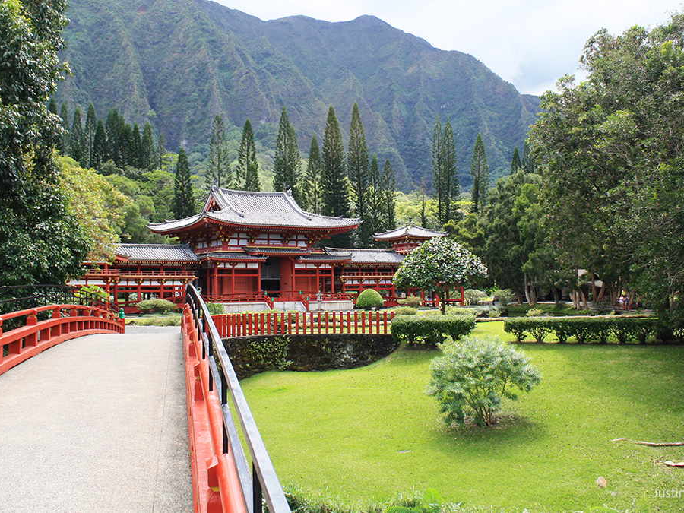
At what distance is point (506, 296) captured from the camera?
115ft

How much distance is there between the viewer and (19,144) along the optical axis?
30.5 feet

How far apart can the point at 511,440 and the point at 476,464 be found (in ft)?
3.61

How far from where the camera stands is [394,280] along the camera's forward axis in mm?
20598

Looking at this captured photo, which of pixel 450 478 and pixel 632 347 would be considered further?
pixel 632 347

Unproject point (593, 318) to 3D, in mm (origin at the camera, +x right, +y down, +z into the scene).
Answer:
(7118, 1746, 14425)

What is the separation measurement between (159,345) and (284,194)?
971 inches

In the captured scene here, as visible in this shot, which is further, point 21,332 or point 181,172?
point 181,172

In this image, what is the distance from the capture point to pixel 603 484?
710 cm

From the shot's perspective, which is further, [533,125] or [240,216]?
[240,216]

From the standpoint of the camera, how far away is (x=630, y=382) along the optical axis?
10815mm

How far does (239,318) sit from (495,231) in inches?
935

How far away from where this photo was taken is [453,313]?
1725 centimetres

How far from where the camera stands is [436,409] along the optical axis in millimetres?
10565

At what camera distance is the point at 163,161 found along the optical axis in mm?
64231

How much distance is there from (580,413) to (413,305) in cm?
1806

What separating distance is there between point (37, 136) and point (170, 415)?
24.3ft

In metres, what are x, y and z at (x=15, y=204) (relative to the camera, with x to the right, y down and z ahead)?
(-6.56, -1.04, 10.12)

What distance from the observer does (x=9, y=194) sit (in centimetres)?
977

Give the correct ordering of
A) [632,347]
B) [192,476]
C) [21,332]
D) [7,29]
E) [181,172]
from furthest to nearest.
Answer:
[181,172], [632,347], [7,29], [21,332], [192,476]

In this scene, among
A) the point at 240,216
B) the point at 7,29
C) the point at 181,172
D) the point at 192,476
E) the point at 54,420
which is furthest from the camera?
the point at 181,172

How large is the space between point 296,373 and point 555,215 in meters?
9.26

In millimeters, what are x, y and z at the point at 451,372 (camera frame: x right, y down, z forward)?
(2020, 2142, 9410)
